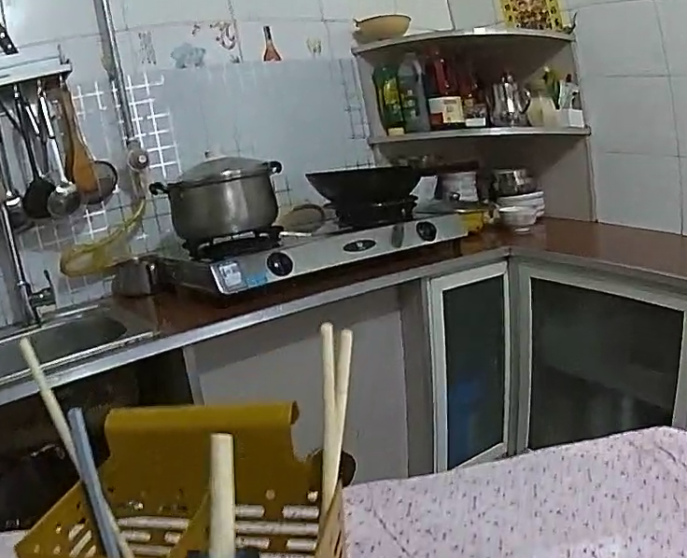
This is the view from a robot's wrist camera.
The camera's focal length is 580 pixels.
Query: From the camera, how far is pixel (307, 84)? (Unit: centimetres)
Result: 178.7 centimetres
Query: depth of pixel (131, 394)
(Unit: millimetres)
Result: 1050 millimetres
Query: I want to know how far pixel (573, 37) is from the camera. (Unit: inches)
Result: 67.9 inches
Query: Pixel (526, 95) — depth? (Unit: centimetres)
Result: 173.8 centimetres
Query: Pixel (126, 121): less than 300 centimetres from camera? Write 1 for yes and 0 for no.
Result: 1
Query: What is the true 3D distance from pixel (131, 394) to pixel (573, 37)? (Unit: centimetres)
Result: 174.8 centimetres
